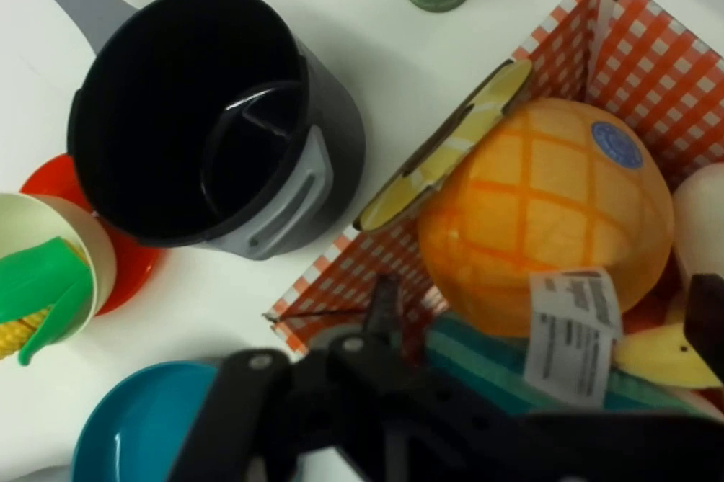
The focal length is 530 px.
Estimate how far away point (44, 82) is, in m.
0.327
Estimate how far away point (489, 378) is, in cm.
20.0
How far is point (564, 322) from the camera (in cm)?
11.1
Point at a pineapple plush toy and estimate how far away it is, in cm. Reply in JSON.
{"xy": [546, 209], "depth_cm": 14.7}
